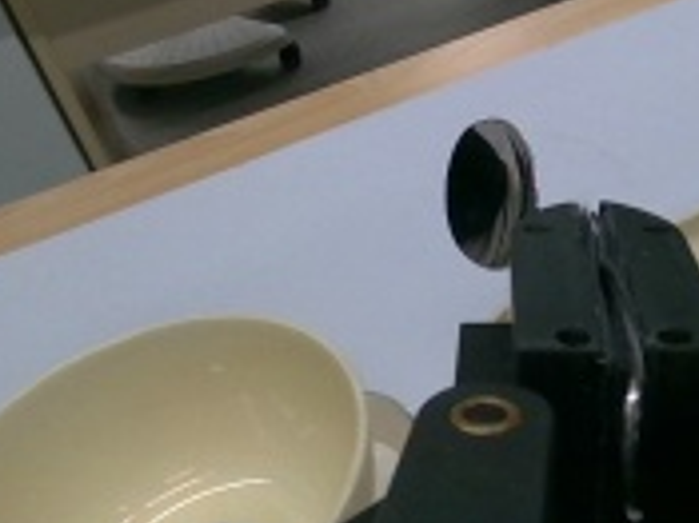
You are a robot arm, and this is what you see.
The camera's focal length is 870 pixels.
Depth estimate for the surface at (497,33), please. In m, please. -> about 0.599 m
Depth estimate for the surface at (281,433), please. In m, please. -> about 0.285 m
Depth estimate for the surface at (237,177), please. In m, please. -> about 0.486 m
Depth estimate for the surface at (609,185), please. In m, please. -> about 0.397 m
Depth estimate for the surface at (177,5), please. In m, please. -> about 1.490 m
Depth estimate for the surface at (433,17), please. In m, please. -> about 2.041 m
